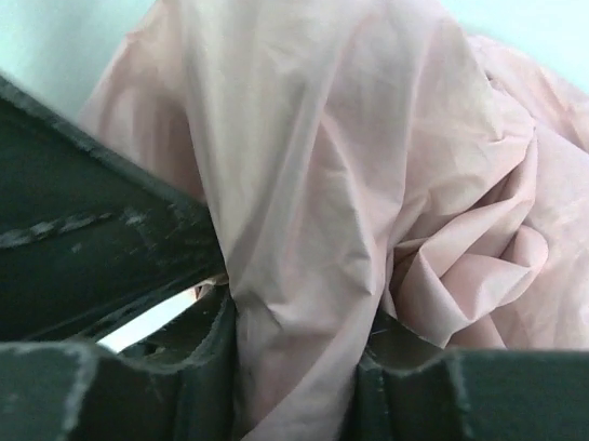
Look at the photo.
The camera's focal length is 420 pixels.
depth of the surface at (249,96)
9.4 centimeters

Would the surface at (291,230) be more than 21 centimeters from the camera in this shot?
Nope

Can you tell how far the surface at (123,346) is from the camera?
16.2 centimeters

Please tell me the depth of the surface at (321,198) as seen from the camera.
9.1 centimeters

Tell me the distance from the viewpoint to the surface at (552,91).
13.7 centimeters

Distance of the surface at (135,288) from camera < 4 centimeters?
Nope

